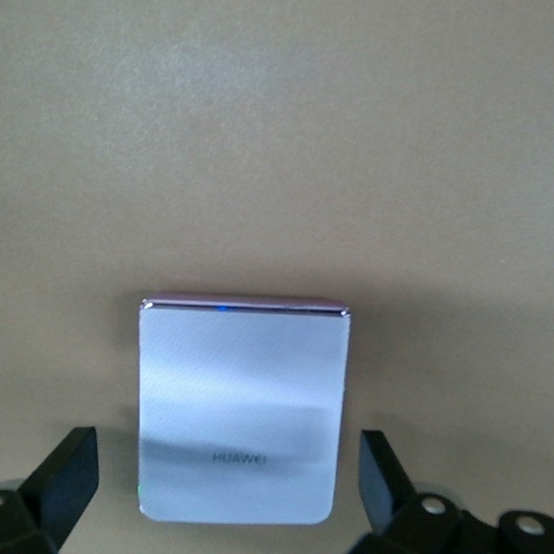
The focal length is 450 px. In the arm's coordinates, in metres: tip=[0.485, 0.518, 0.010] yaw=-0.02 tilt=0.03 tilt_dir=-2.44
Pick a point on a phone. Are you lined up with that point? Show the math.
Phone: at (239, 406)
Going straight down, the gripper lands at: (233, 441)
Offset right in the picture ≈ 0.004 m
Offset up in the picture ≈ 0.016 m
Picture right, in the arm's axes = (cos(yaw), sin(yaw)) = (cos(-0.02), sin(-0.02)) = (1.000, -0.020)
Picture up, in the arm's axes = (-sin(yaw), cos(yaw)) = (0.020, 1.000)
Move = offset right × picture right + offset up × picture up = 0.004 × (1.000, -0.020) + 0.016 × (0.020, 1.000) = (0.004, 0.016) m
Goal = tip + move = (0.485, 0.518) + (0.004, 0.016) = (0.489, 0.534) m
Distance to move = √(0.004² + 0.016²) = 0.016 m
Lined up (within 0.02 m)? 0.016 < 0.02, so yes
